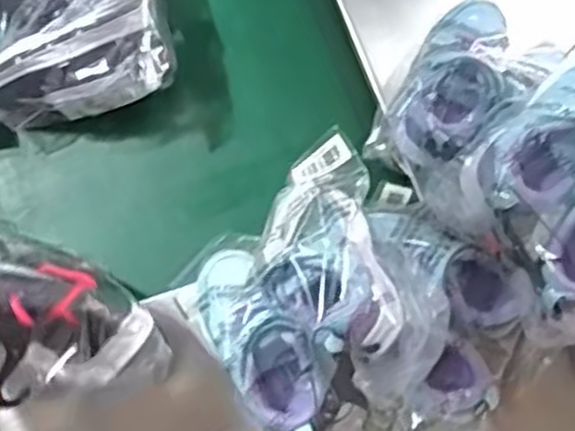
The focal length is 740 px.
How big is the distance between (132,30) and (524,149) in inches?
13.86

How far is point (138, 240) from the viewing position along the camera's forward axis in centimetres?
71.1

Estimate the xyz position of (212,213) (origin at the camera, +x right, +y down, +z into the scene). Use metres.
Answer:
(-0.072, -0.003, 0.711)

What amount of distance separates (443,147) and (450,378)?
7.28 inches

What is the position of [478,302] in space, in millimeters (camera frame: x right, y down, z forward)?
(154, 68, 603)

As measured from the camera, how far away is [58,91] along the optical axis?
66.6cm

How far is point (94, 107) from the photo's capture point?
700mm

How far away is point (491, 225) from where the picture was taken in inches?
22.46

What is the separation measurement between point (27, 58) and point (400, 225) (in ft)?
1.200

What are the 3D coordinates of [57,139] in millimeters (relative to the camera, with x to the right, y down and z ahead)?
(-228, -76, 728)

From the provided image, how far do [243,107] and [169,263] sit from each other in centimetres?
16.9

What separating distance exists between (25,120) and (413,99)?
0.360 meters

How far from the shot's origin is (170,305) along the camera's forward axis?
65.4 cm

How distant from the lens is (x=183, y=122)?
724mm

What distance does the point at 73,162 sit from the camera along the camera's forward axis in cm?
72.4

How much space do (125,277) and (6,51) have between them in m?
0.238

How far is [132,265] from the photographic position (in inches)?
27.94

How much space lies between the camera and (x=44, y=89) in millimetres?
664
